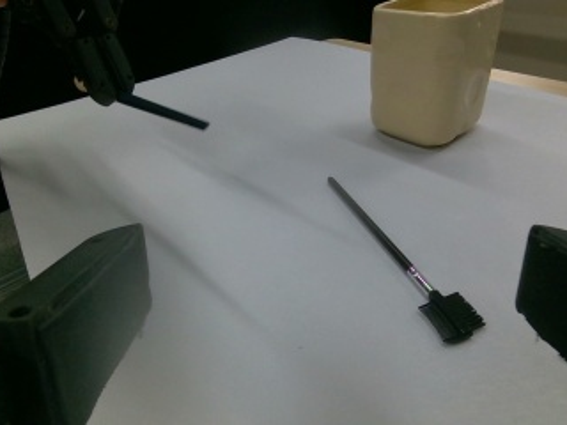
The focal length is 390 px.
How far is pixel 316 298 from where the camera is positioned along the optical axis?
0.219 metres

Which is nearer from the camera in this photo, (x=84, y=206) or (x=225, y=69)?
(x=84, y=206)

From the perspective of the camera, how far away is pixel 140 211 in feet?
1.009

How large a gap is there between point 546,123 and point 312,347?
318 millimetres

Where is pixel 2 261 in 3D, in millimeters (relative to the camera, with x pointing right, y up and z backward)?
(-998, -174, -1396)

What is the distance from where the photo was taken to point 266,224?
0.278 metres

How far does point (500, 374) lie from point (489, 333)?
2.2 cm

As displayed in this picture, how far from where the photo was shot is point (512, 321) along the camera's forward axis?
19.1 centimetres

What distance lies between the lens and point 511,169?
0.297 meters

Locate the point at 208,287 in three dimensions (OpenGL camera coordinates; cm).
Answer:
(-4.5, -4.6, -23.5)

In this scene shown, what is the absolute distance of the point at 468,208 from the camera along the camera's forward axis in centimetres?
26.6

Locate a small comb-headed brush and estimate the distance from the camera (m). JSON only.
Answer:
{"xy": [401, 257], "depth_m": 0.232}

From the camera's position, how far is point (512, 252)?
228 millimetres

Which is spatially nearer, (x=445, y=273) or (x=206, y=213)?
(x=445, y=273)

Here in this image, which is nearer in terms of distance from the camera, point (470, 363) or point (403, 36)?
point (470, 363)

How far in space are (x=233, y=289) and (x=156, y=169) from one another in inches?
7.00

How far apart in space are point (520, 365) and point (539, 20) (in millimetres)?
1481

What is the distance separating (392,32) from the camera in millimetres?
299
